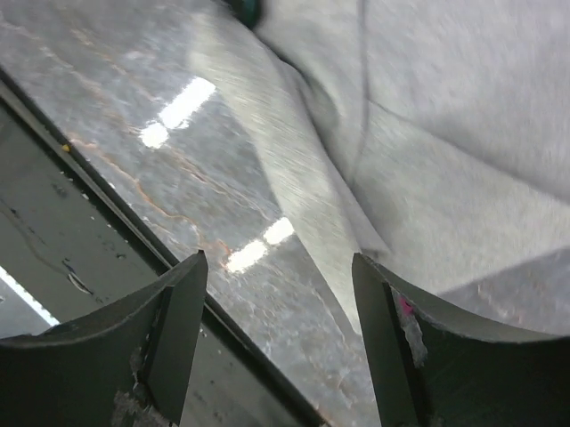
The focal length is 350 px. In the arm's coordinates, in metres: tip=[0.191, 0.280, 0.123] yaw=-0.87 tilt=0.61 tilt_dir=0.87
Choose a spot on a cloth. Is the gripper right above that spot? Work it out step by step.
Cloth: at (406, 124)
Spot straight below the gripper: (294, 214)
Error right in the image ≈ 0.071 m
Error up in the image ≈ 0.055 m
Image right, in the arm's axes = (cos(yaw), sin(yaw)) = (cos(-0.87), sin(-0.87)) = (0.645, -0.764)
Image up, in the arm's axes = (-sin(yaw), cos(yaw)) = (0.764, 0.645)
Move = error right · image right + error up · image up = 0.071 · (0.645, -0.764) + 0.055 · (0.764, 0.645) = (0.088, -0.019) m
Target = tip + move = (0.191, 0.280) + (0.088, -0.019) = (0.279, 0.261) m
Length of the move = √(0.088² + (-0.019)²) = 0.090 m
Lined up (within 0.02 m)? 0.090 ≥ 0.02, so no
